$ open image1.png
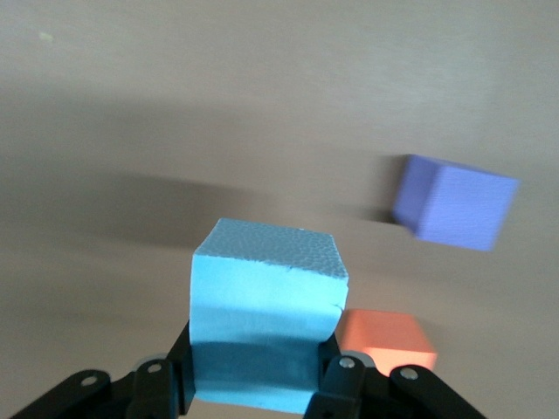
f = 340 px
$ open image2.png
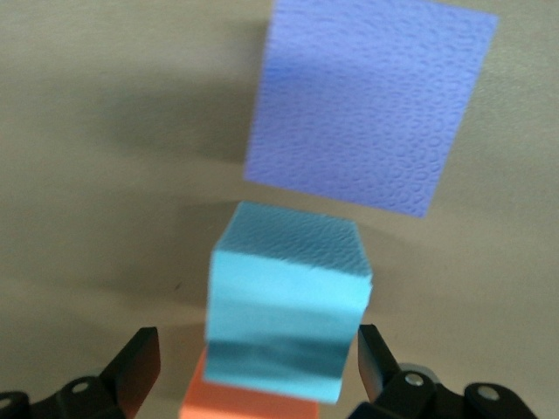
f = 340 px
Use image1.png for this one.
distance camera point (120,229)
It's roughly 31.7 centimetres from the lens.
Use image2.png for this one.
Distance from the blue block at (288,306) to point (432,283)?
Approximately 9.8 centimetres.
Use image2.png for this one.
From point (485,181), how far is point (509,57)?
Close to 5.5 centimetres.
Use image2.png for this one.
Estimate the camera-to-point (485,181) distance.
16.2 centimetres, roughly.
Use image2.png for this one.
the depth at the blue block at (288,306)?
12.4 centimetres from the camera.
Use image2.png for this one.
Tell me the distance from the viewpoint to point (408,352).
It's 19.9 centimetres away.
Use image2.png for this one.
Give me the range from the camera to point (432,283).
It's about 18.2 centimetres away.
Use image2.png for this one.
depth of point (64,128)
I'd estimate 16.8 centimetres.
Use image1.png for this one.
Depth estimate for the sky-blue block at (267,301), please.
The depth is 12.1 centimetres.
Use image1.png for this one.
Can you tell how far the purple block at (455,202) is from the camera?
It's about 25.1 centimetres away.
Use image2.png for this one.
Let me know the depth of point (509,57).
14.4 centimetres from the camera.
